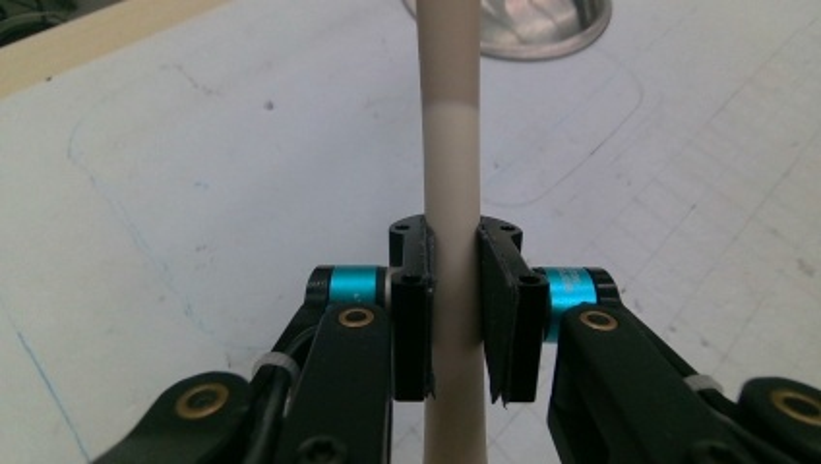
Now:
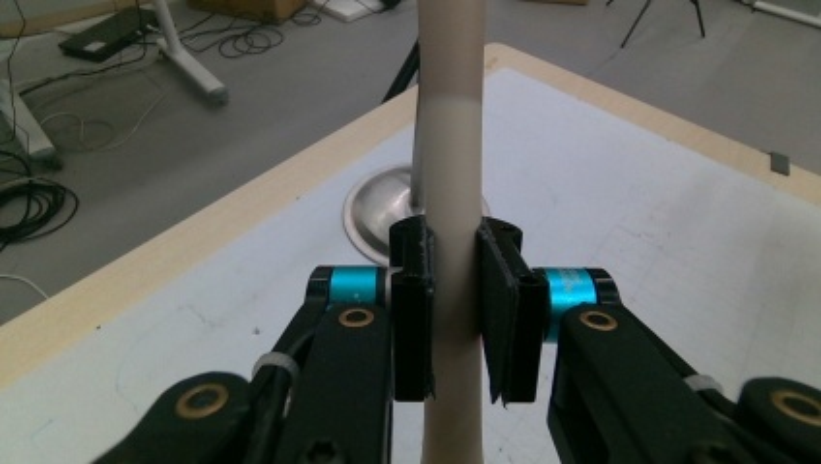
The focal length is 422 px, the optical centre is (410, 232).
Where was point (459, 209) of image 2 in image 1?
moved
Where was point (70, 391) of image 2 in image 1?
[7, 153]
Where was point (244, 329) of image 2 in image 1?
[254, 103]
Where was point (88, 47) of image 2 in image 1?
out of view
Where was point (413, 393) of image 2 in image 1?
on the gripper
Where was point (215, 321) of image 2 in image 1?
[214, 90]
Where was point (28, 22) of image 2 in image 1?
out of view
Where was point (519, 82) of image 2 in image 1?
out of view
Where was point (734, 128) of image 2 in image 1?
out of view
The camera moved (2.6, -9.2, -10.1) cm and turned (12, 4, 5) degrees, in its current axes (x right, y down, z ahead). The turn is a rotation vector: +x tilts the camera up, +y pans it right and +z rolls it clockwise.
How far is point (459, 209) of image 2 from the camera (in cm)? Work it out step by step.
In image 1: it moved, so can't triangulate
Estimated depth ≈ 9.4 cm
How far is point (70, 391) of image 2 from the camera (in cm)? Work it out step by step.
In image 1: (7, 153)
Lens distortion: small
With the camera's turn undone = (7, 153) rotated by (-12, -4, -5) degrees = (-51, 279)
Shift in x = -51 - 70 = -121 px
Pixels from centre = -51 - 410 = -461 px
Depth = (focal length * move right - pixels from centre * move ahead) / shift = (422 * 2.6 - (-461) * (-10.1)) / (-121) = (1097.2 - 4656.1) / (-121) = -3558.9 / (-121) = 29.4 cm
